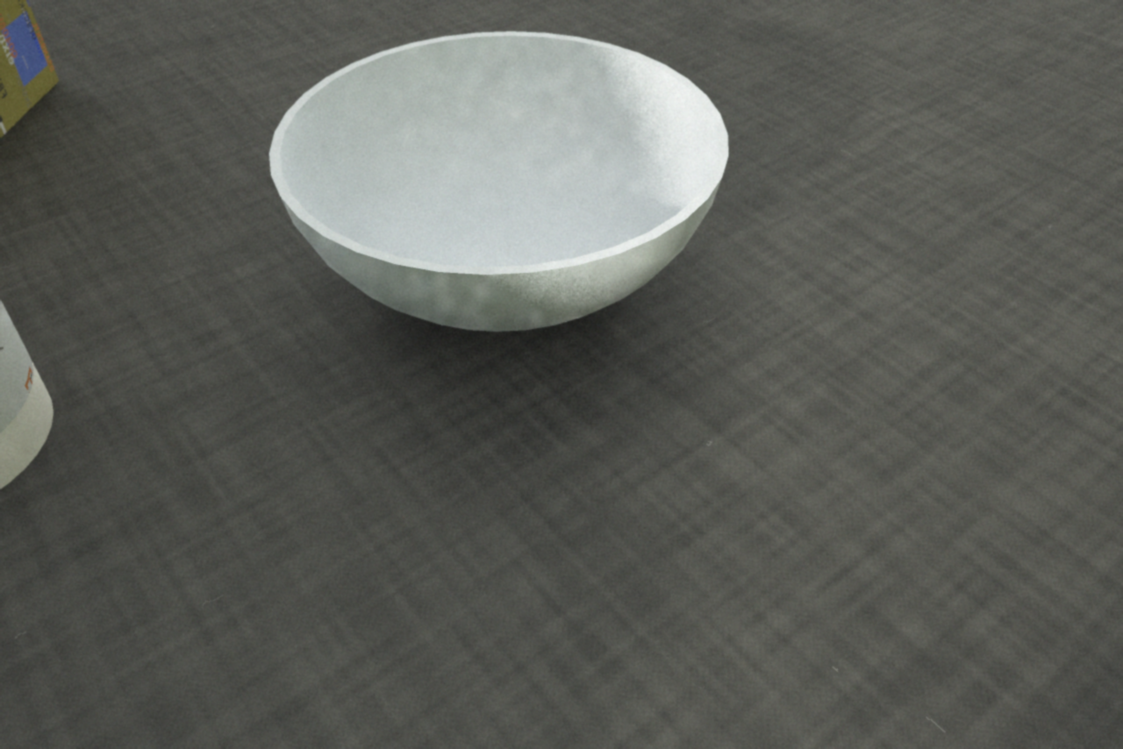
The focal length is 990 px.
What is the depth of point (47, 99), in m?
0.41
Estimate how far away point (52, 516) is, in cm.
25.3
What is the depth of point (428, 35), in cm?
44.9
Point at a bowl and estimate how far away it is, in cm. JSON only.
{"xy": [500, 175], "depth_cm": 35.3}
